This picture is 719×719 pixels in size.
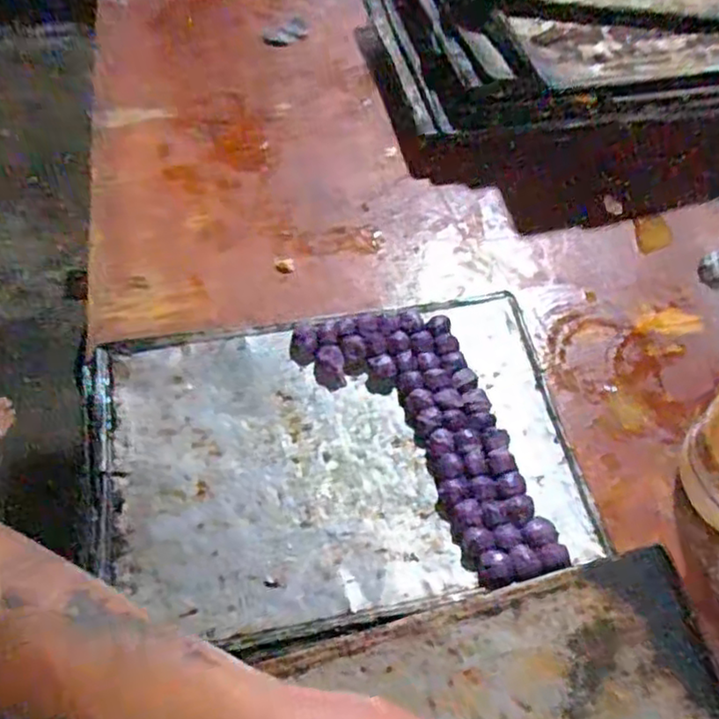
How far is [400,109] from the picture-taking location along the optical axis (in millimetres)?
922

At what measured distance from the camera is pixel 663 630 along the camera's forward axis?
49.5cm

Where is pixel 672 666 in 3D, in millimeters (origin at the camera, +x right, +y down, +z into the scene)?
(249, 244, 480)

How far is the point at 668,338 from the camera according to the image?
28.24 inches

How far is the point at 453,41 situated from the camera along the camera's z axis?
90.8cm

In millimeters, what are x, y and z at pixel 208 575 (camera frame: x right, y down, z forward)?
(-129, 187, 560)

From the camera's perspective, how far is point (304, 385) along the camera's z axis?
67.9cm

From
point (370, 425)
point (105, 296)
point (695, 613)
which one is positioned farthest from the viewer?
point (105, 296)

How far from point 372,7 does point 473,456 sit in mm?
728

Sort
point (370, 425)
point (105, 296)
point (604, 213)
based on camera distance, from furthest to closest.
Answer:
1. point (604, 213)
2. point (105, 296)
3. point (370, 425)

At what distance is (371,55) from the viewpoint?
994mm

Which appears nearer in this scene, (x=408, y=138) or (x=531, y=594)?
(x=531, y=594)

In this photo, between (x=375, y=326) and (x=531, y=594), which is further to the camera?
(x=375, y=326)

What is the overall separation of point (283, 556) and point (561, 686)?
255 mm

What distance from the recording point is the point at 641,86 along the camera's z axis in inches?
31.90

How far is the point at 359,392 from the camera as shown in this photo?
0.676 meters

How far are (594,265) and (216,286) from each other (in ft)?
1.431

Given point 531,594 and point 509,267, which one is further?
point 509,267

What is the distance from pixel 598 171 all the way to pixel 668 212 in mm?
102

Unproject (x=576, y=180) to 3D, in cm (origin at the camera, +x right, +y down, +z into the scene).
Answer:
(27.7, -22.3, 84.7)

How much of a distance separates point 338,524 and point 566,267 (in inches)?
16.18

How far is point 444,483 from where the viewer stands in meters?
0.609

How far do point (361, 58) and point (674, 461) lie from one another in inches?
28.24
